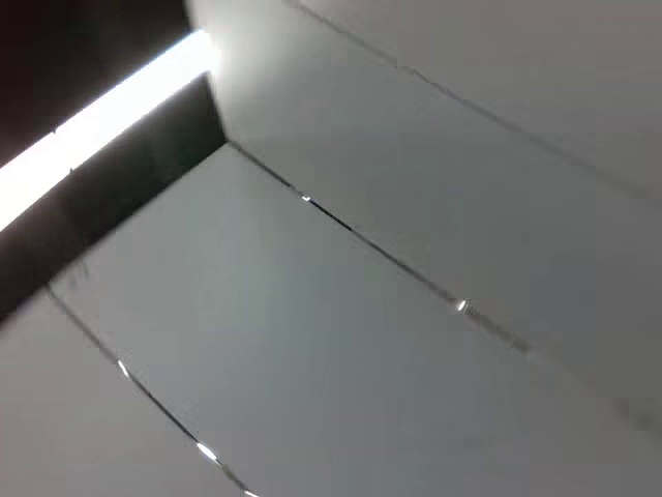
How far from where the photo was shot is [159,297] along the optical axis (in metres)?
1.01

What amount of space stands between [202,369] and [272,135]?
1.278 feet

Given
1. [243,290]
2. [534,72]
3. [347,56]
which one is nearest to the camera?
[534,72]

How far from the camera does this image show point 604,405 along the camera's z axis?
0.86 meters

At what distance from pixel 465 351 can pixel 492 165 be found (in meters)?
0.33

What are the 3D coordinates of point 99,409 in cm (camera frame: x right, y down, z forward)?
(-34.4, 23.1, 91.5)

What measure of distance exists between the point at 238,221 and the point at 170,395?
314 millimetres

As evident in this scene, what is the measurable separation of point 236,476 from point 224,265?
33.6 cm

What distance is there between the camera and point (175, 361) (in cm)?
95.5

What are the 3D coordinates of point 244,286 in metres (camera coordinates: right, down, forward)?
(-0.151, 0.059, 1.014)

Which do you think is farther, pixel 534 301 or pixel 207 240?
pixel 207 240

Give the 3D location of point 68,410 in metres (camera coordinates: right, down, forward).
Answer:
(-0.389, 0.233, 0.916)

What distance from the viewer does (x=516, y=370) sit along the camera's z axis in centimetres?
89.7

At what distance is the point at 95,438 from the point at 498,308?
597 millimetres

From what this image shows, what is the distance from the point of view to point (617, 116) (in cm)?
55.0

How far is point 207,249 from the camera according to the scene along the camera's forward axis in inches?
41.56

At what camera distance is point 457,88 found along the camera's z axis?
0.66 meters

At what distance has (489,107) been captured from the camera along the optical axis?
0.65 m

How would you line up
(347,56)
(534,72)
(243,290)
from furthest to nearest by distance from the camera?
1. (243,290)
2. (347,56)
3. (534,72)

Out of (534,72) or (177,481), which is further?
(177,481)

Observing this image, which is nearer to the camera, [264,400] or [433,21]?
[433,21]

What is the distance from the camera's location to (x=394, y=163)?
0.83 meters

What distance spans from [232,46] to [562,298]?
587 millimetres
